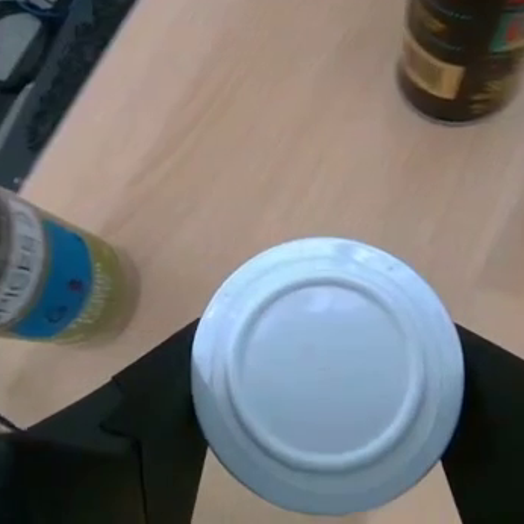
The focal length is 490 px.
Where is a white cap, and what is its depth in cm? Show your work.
Position in the image: (327, 367)
Endpoints: (193, 376), (462, 376)
Size in the image = 462 - 193 = 269 px
Physical size ≈ 4.4 cm
Depth = focal length · physical size / size in the image = 490 · 4.4 / 269 = 8.0 cm
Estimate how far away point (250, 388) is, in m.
0.079
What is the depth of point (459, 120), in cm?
19.4
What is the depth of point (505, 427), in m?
0.069
